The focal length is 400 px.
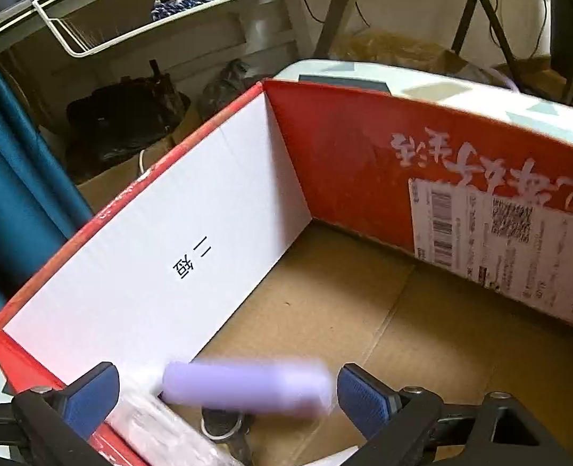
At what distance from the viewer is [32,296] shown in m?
0.152

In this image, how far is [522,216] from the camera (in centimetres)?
18.3

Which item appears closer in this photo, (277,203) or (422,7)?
(277,203)

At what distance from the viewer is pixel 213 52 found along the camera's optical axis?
1.028 m

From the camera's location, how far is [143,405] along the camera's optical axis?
17.8cm

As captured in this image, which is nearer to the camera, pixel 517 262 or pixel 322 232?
pixel 517 262

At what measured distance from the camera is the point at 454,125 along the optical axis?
181 millimetres

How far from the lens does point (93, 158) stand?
0.743 metres

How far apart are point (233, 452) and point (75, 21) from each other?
1.864 feet

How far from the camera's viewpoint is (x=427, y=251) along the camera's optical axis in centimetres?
24.5

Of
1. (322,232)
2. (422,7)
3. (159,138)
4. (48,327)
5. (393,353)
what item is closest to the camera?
(48,327)

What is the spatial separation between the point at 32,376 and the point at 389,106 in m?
0.219

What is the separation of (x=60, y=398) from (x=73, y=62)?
3.487ft

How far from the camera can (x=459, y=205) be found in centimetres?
20.8

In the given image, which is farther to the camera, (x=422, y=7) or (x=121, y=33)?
(x=422, y=7)

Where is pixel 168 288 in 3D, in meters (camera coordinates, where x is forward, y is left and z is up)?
(0.213, 0.065, -0.031)

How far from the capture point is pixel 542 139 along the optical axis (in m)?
0.153

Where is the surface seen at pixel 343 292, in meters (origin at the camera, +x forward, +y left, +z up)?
(0.260, -0.038, -0.038)

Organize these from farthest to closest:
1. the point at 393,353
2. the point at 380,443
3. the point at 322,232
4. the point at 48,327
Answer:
the point at 322,232, the point at 393,353, the point at 48,327, the point at 380,443

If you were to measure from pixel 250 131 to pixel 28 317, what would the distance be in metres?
0.164

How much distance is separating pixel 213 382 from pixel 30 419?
0.434ft

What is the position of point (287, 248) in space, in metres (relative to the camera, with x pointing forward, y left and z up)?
(0.292, -0.001, -0.012)

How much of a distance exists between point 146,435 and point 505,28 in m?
1.786
